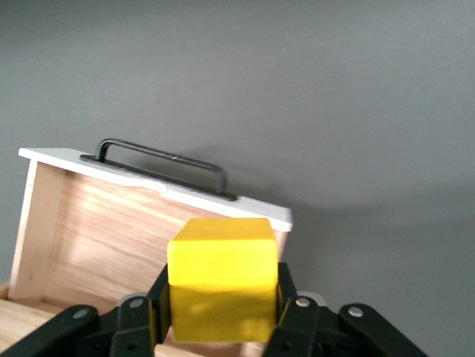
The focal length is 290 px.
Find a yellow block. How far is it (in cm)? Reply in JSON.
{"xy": [223, 260], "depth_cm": 12.8}
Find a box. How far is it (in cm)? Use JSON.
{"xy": [99, 222], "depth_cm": 39.8}
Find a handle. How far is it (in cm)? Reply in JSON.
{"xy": [101, 152], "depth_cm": 35.4}
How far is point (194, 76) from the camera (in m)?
0.454
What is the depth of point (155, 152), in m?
0.346
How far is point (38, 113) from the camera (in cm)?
49.7
